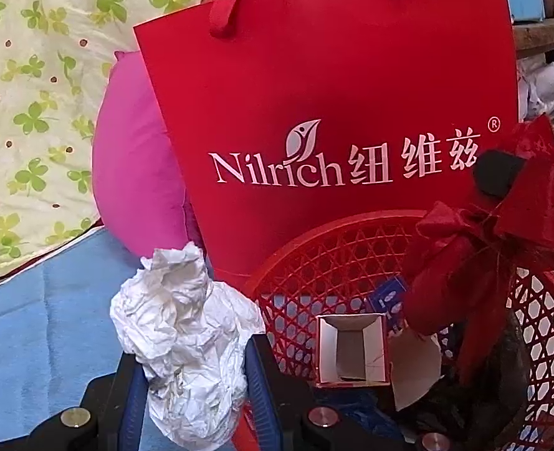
- Checking: how far is the point at (318, 94) from my camera right now?
- 281 millimeters.
- how far apart the point at (23, 285) and the point at (318, 94)
- 673 millimeters.
- Guess how far the point at (110, 6) is from the lens.
- 639 millimeters.
- Find the distance between the point at (83, 175) and the camera.
- 890 millimeters.
- Which of the point at (23, 285) or the point at (3, 168) is the shorter distance from the camera?
- The point at (23, 285).
- Need depth of the point at (4, 4) from the camera.
- 738 millimeters.
- Please tell me the depth of the point at (38, 168) as seen from the camera.
- 863 millimeters.
